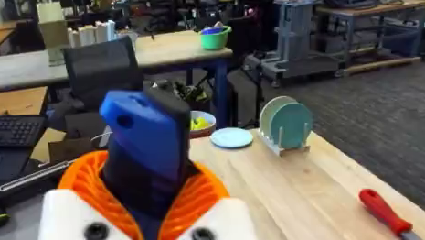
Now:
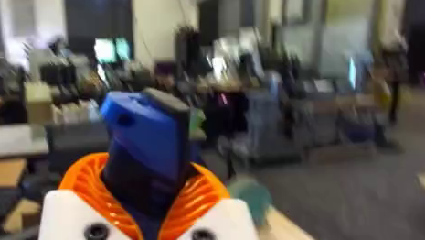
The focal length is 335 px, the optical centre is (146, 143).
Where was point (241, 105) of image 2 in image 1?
[271, 17]
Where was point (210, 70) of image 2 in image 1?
out of view
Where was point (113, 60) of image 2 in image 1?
out of view
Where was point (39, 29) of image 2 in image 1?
out of view
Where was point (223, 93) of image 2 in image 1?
[250, 4]
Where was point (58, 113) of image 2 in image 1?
[75, 34]
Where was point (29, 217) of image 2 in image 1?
[55, 145]
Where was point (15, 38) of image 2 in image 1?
out of view
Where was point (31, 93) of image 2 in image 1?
[44, 15]
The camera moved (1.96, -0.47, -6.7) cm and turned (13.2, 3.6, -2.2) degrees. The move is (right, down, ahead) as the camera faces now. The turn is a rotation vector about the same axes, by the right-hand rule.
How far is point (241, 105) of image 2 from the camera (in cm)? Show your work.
Same point in image 1: (271, 17)
Lens distortion: small
Corrected for the turn = (271, 17) rotated by (-13.2, -3.6, 2.2) degrees = (244, 105)
Parallax in x = 244 - 241 = 3 px, too small to triangulate
Estimated depth ≈ 453.8 cm
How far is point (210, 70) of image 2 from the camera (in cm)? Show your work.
Same point in image 1: out of view, so can't triangulate
Estimated depth ≈ 540.6 cm
